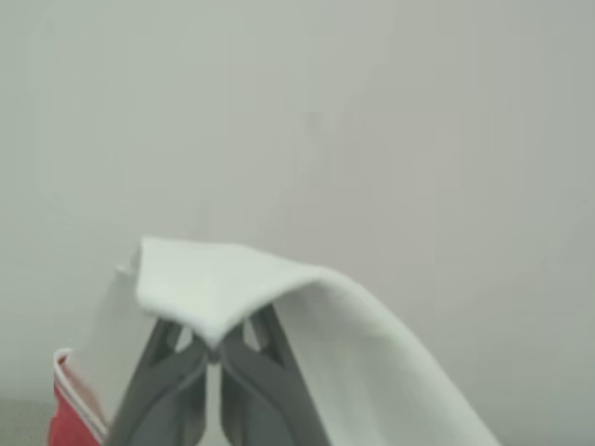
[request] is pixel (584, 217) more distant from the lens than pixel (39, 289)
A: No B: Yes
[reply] B
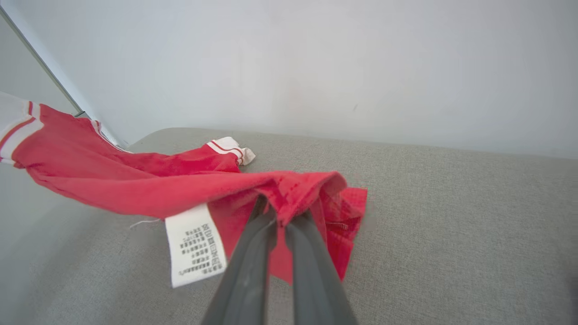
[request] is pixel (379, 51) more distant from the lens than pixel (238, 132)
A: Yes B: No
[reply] B
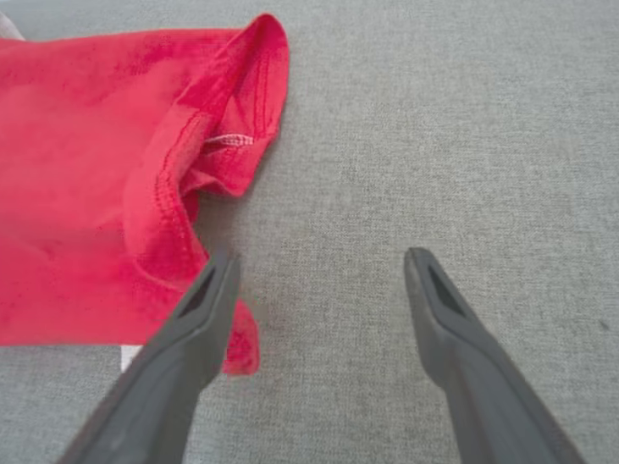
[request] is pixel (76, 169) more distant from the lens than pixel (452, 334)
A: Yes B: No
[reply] A
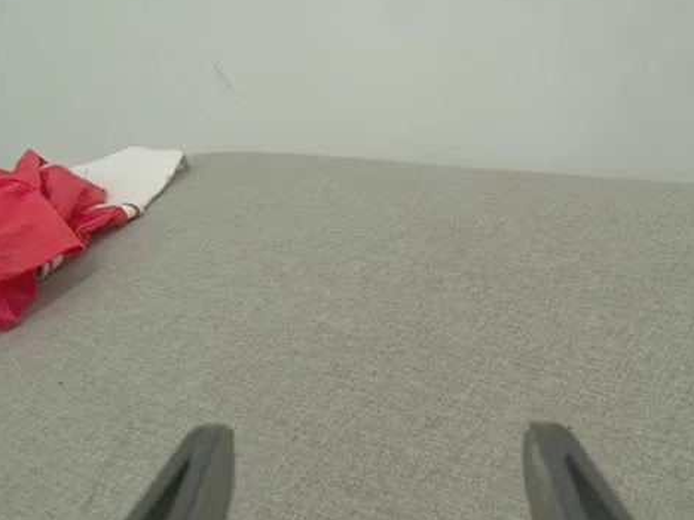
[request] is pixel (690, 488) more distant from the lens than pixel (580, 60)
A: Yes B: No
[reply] B
